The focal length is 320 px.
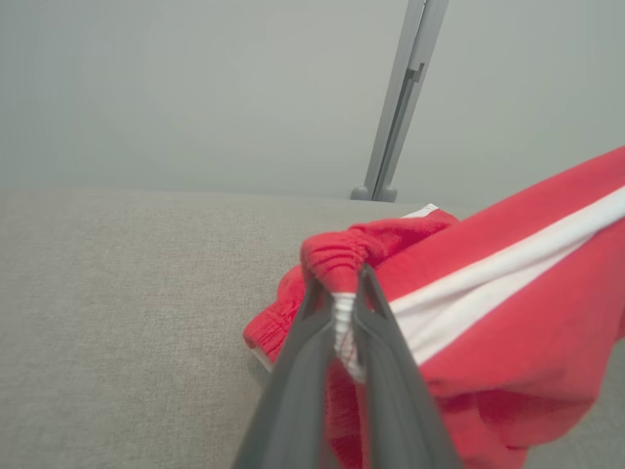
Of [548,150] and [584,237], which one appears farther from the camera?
[548,150]

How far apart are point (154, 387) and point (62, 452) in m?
0.044

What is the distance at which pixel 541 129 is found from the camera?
0.724 m

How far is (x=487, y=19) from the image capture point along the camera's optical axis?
0.575 m

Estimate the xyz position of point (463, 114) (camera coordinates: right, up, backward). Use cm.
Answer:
(33.2, 26.3, -67.1)

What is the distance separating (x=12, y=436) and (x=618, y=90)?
3.770ft

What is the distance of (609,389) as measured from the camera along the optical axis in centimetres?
19.8

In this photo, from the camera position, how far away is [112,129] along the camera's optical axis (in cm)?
56.7

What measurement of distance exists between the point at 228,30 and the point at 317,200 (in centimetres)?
33.5

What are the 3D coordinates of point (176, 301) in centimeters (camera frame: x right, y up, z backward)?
(-9.2, -4.6, -22.5)

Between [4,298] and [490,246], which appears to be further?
[4,298]

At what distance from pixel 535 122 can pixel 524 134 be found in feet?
0.116

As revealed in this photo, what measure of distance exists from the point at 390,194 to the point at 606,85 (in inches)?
23.49

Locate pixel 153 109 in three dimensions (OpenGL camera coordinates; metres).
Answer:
(-0.262, 0.206, -0.561)

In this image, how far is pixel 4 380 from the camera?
170 millimetres

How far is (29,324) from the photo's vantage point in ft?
0.657

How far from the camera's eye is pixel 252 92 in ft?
1.876

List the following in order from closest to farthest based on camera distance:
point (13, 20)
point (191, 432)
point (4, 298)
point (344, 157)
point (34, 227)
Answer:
point (191, 432), point (4, 298), point (34, 227), point (13, 20), point (344, 157)

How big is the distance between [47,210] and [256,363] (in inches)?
9.91

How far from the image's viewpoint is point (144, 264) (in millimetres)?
254

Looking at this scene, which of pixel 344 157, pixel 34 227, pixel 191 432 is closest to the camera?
pixel 191 432

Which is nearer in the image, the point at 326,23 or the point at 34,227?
the point at 34,227

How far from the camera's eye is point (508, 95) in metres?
0.663
